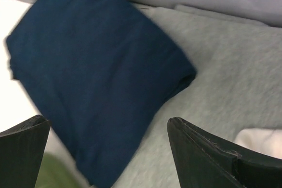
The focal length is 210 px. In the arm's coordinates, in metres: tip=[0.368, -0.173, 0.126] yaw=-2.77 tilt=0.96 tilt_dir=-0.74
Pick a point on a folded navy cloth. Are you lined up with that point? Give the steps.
Folded navy cloth: at (101, 75)
Going straight down, the gripper lands at: (150, 108)
Offset right in the picture: about -0.069 m
Offset up in the picture: about 0.035 m
Picture right, in the arm's axes = (cos(yaw), sin(yaw)) = (cos(-2.77), sin(-2.77)) = (-0.932, -0.363)
Picture up, in the arm's axes = (-sin(yaw), cos(yaw)) = (0.363, -0.932)
Move = offset right * picture right + offset up * picture up = -0.069 * (-0.932, -0.363) + 0.035 * (0.363, -0.932) = (0.077, -0.008) m
Goal = tip + move = (0.368, -0.173) + (0.077, -0.008) = (0.445, -0.181) m
Distance to move = sqrt(0.077^2 + (-0.008)^2) = 0.077 m
Lined up (within 0.02 m)? 0.077 >= 0.02, so no
